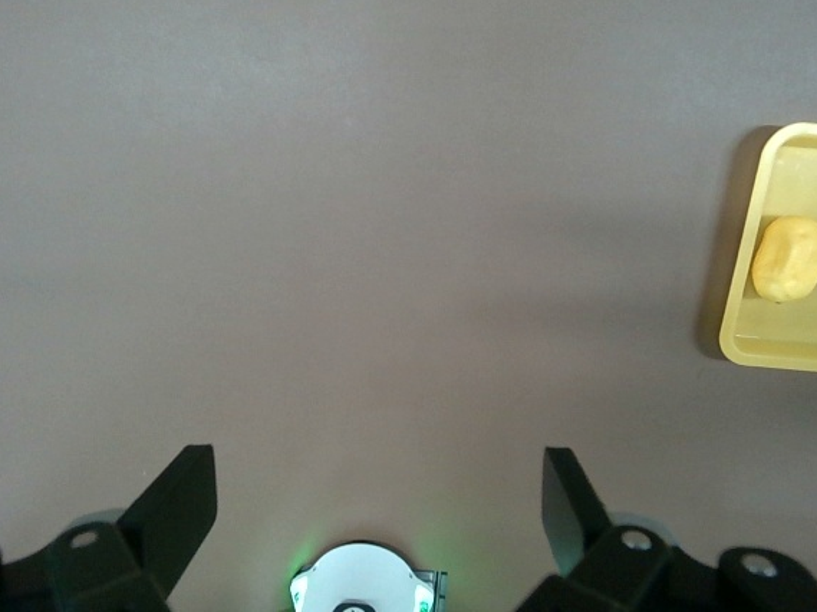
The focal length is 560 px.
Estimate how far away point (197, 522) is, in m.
0.140
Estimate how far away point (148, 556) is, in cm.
11.5
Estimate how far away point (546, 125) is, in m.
0.588
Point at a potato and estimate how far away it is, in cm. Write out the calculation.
Location: (791, 256)
Endpoints: (774, 300), (807, 217)
Span in the image = √((807 − 774)² + (300 − 217)²) = 89 px
Physical span ≈ 9.2 cm
Depth = focal length × physical span ÷ span in the image = 560 × 9.2 ÷ 89 = 57.9 cm
